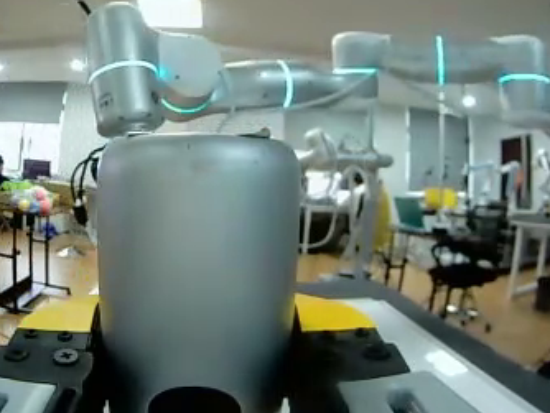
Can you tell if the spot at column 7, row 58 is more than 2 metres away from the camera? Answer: Yes.
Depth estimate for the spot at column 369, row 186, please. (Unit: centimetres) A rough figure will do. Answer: 225 centimetres.
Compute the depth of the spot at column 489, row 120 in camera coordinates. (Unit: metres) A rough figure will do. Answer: 5.04 metres.
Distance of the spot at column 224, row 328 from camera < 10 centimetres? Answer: Yes.
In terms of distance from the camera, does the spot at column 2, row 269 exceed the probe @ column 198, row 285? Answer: Yes.
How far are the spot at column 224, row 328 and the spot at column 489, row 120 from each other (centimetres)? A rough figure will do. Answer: 637 centimetres.
